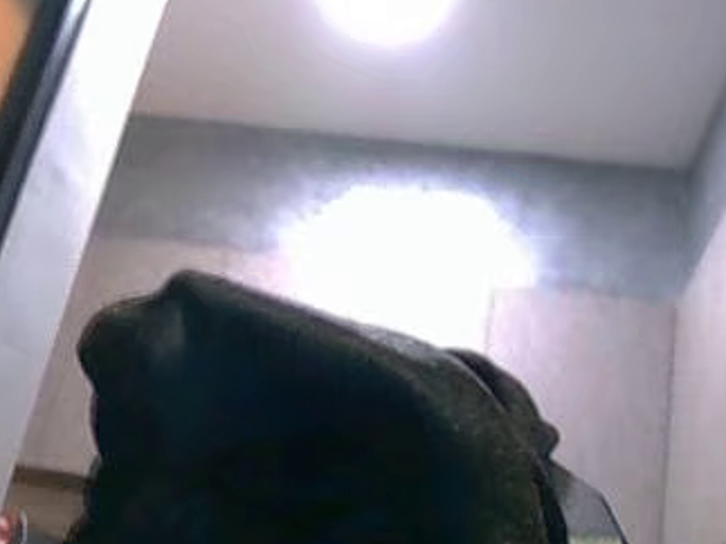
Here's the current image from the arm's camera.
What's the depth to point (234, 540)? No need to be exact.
10 cm.
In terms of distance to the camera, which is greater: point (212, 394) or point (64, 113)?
Point (64, 113).
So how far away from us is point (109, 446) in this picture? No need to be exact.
12 cm.
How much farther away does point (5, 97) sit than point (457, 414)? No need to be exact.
115 cm.
